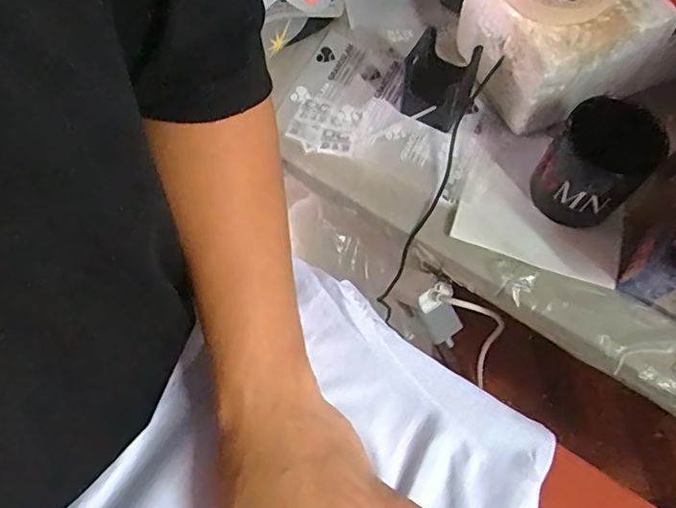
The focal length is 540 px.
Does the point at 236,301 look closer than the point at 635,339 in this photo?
Yes

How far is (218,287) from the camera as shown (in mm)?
301

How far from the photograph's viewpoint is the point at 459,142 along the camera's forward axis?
0.560m

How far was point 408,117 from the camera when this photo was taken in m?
0.582

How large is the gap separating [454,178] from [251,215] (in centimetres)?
30.6

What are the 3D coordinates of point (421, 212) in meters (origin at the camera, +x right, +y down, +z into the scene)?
(0.083, -0.042, 0.549)

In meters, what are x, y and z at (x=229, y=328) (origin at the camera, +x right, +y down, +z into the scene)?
(-0.060, 0.041, 0.302)

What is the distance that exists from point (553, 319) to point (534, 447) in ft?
0.655

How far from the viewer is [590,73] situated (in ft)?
1.648

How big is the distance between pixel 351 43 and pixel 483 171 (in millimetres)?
217

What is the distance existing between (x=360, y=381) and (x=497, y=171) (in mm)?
305

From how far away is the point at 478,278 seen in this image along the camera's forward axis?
51.8 cm

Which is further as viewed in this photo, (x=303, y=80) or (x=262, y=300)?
(x=303, y=80)

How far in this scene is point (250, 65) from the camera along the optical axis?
31.3 cm

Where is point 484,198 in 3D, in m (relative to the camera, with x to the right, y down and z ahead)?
(0.145, -0.056, 0.545)

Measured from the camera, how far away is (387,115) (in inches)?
23.08

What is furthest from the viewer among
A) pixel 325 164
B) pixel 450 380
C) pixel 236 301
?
pixel 325 164

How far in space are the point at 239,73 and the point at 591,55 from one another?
1.101ft

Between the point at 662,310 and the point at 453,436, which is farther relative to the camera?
the point at 662,310

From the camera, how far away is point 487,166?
55.8 centimetres

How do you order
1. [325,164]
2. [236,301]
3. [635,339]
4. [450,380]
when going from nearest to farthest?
1. [236,301]
2. [450,380]
3. [635,339]
4. [325,164]

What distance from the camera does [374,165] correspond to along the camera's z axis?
21.97 inches

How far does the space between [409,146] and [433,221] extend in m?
0.087
